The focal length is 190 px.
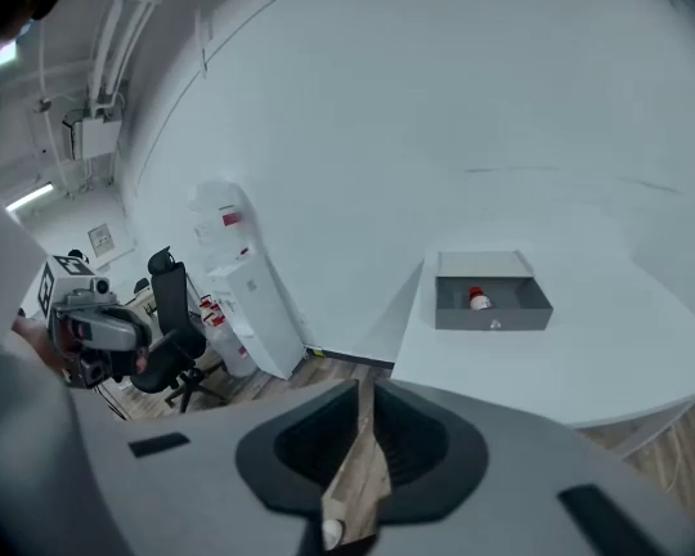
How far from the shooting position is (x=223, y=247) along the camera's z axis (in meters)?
0.920

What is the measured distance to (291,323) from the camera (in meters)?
1.227

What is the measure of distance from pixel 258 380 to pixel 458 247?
142.2 cm

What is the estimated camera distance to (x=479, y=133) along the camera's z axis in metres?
0.436

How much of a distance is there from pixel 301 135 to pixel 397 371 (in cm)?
87.3

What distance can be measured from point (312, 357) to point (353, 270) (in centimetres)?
76.5

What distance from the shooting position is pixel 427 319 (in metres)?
0.395

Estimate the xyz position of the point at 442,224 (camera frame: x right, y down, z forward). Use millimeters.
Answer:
(327, -189, 618)

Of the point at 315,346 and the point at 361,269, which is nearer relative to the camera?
the point at 361,269

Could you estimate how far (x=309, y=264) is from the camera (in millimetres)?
971

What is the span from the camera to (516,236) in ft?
1.649

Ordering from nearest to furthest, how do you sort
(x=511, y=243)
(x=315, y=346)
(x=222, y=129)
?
(x=511, y=243)
(x=222, y=129)
(x=315, y=346)

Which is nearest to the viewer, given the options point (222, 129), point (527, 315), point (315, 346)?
point (527, 315)

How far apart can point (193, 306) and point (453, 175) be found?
287.2 cm

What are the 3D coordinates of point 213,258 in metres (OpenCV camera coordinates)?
(-0.705, -0.107, 0.922)

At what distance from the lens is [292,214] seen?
876mm

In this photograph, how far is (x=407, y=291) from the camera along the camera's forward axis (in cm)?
79.6

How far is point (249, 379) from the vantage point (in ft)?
3.989

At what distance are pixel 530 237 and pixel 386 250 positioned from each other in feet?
1.732

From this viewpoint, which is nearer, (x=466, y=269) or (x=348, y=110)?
(x=466, y=269)

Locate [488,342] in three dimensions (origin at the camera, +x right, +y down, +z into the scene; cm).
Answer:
(25.1, 11.7, 28.6)

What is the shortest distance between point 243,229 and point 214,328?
2.253 feet

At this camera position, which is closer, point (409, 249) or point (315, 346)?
point (409, 249)
